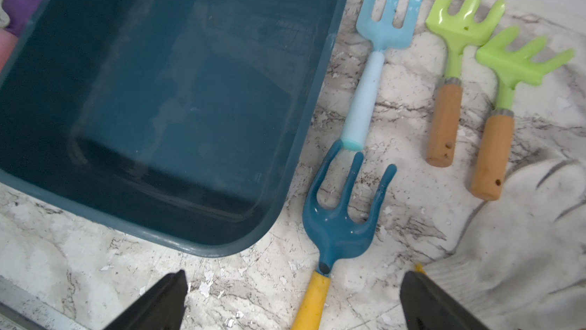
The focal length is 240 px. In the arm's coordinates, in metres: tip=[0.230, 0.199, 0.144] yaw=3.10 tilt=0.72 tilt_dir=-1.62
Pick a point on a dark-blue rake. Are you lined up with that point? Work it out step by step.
Dark-blue rake: at (335, 226)
Going straight down, the gripper lands at: (287, 250)
Offset right in the picture ≈ 0.044 m
Offset up in the picture ≈ 0.021 m
Picture right, in the arm's axes = (cos(yaw), sin(yaw)) = (cos(3.10), sin(3.10)) = (-0.999, 0.042)
Picture up, in the arm's axes = (-sin(yaw), cos(yaw)) = (-0.042, -0.999)
Move = offset right × picture right + offset up × picture up = 0.044 × (-0.999, 0.042) + 0.021 × (-0.042, -0.999) = (-0.045, -0.019) m
Goal = tip + move = (0.230, 0.199) + (-0.045, -0.019) = (0.185, 0.180) m
Distance to move = √((-0.045)² + (-0.019)²) = 0.049 m
Lined up (within 0.02 m)? 0.049 ≥ 0.02, so no
